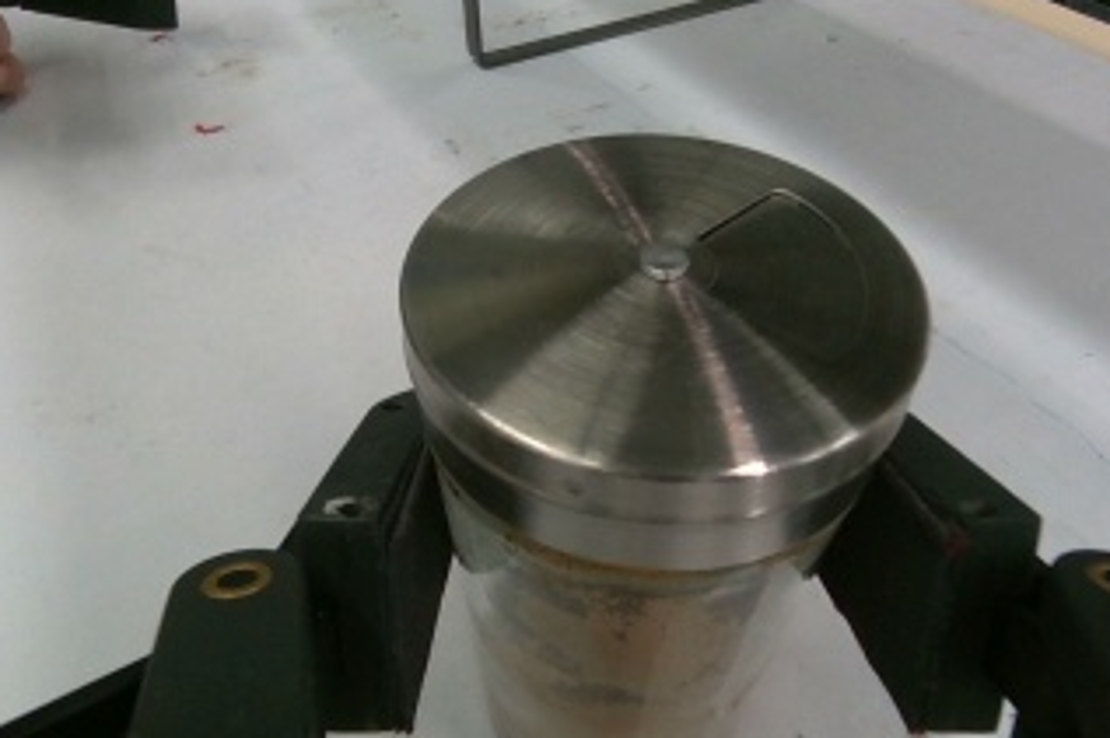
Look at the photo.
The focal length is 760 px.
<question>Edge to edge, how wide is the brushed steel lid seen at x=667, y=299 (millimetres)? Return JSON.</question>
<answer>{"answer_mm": 38}</answer>
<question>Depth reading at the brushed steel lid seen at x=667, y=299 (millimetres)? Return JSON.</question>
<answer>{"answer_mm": 59}</answer>
